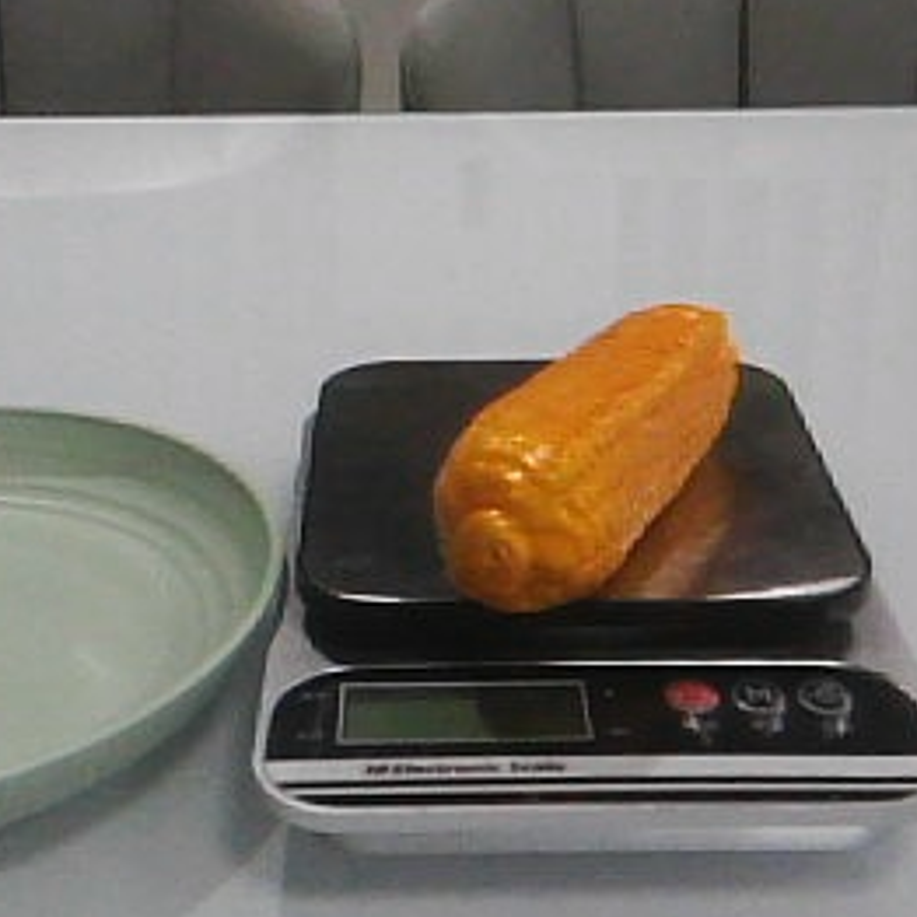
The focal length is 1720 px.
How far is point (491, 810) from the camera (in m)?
0.347
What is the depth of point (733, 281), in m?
0.709
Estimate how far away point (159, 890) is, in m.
0.364
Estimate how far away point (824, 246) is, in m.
0.753
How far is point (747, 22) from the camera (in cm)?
122.4
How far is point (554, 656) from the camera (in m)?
0.397
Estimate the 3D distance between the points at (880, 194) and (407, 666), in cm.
50.3
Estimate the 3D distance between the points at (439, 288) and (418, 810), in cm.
39.2
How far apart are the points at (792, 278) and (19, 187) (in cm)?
38.5
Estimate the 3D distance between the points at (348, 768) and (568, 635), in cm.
6.8
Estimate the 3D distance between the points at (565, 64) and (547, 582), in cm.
87.8
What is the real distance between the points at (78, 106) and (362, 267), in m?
0.536
